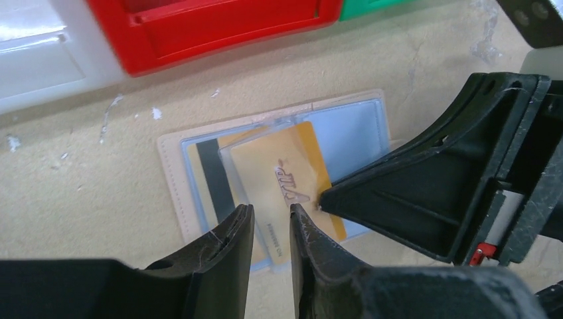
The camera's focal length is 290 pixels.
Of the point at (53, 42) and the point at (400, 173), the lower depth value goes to the point at (53, 42).
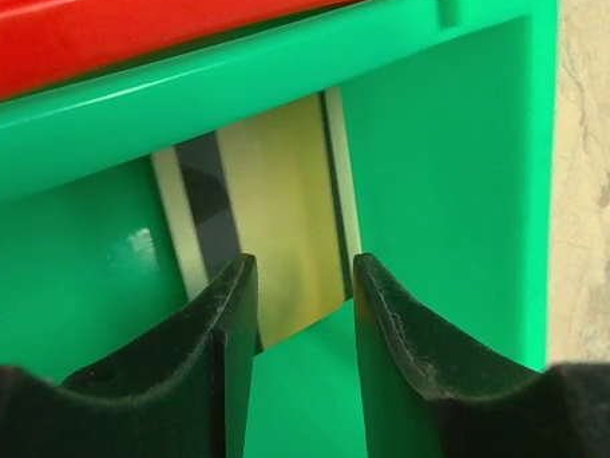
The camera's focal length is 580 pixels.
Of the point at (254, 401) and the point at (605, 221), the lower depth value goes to the point at (254, 401).
